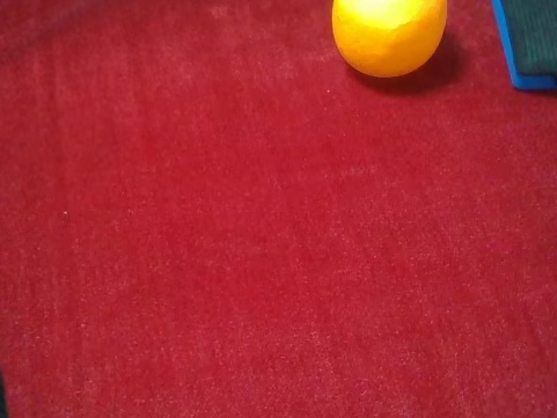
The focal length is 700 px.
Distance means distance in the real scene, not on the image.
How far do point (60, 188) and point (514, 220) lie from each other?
0.283 metres

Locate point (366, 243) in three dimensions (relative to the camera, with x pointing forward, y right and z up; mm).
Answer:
(419, 53, -21)

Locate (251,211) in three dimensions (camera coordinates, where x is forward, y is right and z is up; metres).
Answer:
(0.436, -0.017, -0.001)

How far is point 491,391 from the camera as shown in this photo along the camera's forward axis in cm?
36.4

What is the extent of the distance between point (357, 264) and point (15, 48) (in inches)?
12.09

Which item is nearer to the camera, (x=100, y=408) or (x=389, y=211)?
(x=100, y=408)

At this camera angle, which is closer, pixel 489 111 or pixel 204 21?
pixel 489 111

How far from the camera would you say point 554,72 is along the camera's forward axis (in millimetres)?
458

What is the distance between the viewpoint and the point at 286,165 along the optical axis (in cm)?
45.5

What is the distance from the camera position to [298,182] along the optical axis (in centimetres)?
44.7

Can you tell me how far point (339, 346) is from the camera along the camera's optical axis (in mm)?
383

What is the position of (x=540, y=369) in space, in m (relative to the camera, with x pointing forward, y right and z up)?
(0.113, 0.042, -0.026)

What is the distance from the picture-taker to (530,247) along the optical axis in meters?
0.412

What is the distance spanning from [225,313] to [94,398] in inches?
3.29

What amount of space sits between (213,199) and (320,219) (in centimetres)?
6.9

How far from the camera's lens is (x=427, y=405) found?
0.362 m

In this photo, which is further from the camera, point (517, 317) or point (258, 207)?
point (258, 207)

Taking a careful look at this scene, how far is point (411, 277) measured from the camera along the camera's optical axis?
405 millimetres

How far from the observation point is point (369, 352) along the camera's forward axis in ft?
1.247

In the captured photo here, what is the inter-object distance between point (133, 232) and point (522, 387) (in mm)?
341

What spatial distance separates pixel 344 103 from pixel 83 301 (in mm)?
215

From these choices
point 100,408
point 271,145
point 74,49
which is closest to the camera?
point 100,408

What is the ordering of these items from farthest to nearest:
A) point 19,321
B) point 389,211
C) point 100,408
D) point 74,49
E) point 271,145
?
point 74,49 → point 271,145 → point 389,211 → point 19,321 → point 100,408
